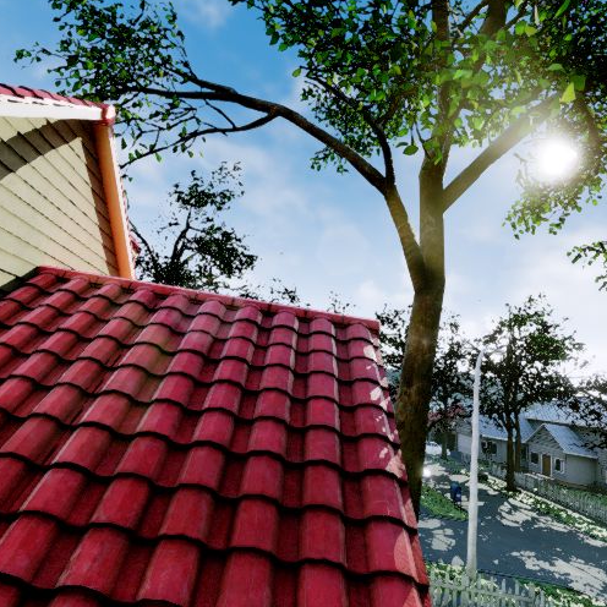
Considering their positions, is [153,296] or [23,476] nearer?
[23,476]

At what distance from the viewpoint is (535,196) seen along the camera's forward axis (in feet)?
53.8

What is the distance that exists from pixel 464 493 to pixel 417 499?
23992 millimetres

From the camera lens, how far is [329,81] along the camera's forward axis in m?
8.93

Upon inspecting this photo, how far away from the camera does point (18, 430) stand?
11.8 ft

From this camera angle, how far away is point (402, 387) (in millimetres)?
11658

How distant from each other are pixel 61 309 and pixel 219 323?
2.12 m

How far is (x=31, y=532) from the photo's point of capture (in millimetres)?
2917

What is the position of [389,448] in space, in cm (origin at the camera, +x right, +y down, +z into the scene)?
(87, 147, 418)

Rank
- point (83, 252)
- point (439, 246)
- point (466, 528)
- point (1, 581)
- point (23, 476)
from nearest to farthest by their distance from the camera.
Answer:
point (1, 581)
point (23, 476)
point (83, 252)
point (439, 246)
point (466, 528)

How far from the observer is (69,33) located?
14586 mm

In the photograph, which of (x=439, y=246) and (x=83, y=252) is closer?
(x=83, y=252)

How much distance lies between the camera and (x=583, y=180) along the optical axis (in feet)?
52.3

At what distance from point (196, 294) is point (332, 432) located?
3002mm

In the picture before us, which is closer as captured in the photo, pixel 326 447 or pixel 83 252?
pixel 326 447

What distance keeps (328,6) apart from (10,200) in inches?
238

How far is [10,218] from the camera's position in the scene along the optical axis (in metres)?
5.03

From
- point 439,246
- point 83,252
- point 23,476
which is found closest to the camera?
point 23,476

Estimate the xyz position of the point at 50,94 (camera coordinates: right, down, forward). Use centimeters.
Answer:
(-353, -292, 510)

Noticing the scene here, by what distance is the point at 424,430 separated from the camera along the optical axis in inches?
443

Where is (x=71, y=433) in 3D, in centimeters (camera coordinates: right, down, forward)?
(-221, 123, 373)

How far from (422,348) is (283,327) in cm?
725

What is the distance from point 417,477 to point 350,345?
705 cm
